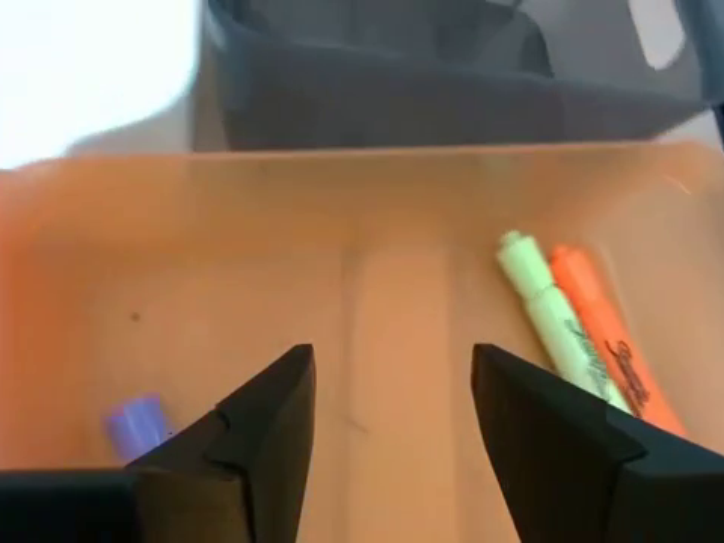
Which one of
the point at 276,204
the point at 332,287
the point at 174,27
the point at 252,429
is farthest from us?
the point at 332,287

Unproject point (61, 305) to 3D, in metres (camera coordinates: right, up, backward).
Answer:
(-0.109, -0.012, -0.173)

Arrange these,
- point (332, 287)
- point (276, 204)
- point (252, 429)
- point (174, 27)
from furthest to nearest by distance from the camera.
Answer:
point (332, 287) > point (276, 204) > point (174, 27) > point (252, 429)

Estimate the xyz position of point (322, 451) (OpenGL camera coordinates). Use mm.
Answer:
(-15, -68, -182)

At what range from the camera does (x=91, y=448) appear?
162 millimetres

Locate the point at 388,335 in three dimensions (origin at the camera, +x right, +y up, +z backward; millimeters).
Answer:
(11, -27, -204)

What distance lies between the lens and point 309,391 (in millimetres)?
93

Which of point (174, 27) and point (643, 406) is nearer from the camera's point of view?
point (174, 27)

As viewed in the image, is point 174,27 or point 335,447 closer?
point 174,27

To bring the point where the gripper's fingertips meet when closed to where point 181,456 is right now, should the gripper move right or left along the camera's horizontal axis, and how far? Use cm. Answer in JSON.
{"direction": "left", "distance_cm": 2.9}

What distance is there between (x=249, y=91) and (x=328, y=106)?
0.087 ft

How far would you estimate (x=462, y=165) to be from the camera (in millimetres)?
166

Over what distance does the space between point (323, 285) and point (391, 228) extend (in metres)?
0.038

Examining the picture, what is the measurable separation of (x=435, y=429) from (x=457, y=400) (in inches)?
0.62

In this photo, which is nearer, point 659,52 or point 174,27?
point 174,27

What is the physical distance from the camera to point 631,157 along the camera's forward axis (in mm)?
186

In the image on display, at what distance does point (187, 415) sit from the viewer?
0.569 feet

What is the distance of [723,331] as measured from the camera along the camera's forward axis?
7.71 inches

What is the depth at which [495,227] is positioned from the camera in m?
0.222

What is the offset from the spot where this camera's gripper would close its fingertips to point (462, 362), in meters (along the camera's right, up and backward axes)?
(0.036, -0.019, -0.099)

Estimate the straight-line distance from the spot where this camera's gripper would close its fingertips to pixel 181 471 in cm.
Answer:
6.0

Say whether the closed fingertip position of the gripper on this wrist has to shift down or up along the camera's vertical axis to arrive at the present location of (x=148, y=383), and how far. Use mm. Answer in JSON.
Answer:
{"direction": "down", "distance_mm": 21}

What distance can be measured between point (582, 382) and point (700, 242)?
0.074 m

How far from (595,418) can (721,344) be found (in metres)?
0.167

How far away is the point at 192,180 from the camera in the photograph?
0.145 meters

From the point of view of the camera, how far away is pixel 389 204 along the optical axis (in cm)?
18.8

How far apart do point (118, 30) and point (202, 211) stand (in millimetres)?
59
